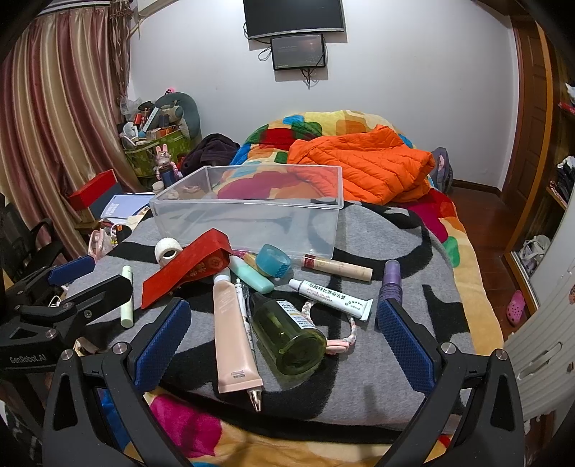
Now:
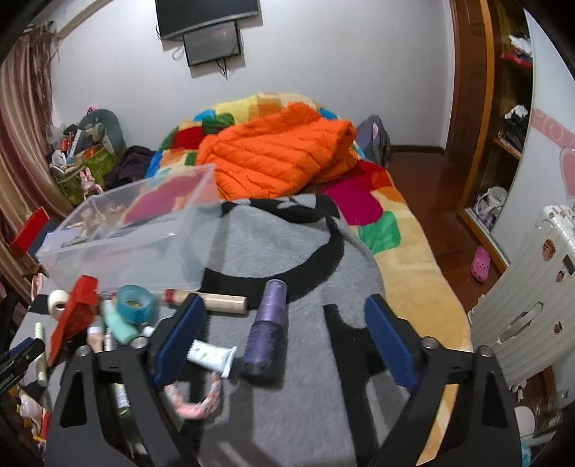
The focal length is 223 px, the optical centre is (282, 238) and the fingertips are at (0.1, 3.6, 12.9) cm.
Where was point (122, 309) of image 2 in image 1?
[265, 262]
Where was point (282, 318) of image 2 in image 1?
[401, 285]
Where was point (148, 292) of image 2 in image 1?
[285, 254]
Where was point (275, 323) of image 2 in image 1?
[399, 286]
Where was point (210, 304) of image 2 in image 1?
[346, 270]
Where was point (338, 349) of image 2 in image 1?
[432, 315]
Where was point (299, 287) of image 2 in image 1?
[405, 270]
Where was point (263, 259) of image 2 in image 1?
[378, 247]
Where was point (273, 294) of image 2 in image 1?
[394, 268]
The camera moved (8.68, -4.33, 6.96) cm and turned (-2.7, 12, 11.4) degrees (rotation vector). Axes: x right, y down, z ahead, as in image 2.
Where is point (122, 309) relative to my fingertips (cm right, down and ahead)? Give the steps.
In image 1: (265, 262)
Lens distortion: too large to triangulate
Depth by eye ≈ 15.8 cm
Right of the camera ≈ -14.8 cm
Down from the camera ≈ 6.5 cm
From the fingertips = (right, down, depth) − fingertips = (-14.8, 6.5, 15.8) − (0.1, 3.6, 12.9) = (-14.9, 2.9, 2.9) cm
Between the fingers? no
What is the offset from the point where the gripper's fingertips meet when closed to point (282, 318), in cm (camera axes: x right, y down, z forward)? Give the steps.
In image 1: (401, 285)
Lens distortion: too large to triangulate
Depth by eye ≈ 16.4 cm
Right of the camera ≈ 0.0 cm
Down from the camera ≈ 6.1 cm
From the fingertips = (right, down, depth) − fingertips = (0.0, 6.1, 16.4) − (0.1, 3.6, 12.9) = (-0.1, 2.5, 3.5) cm
Between the fingers? no
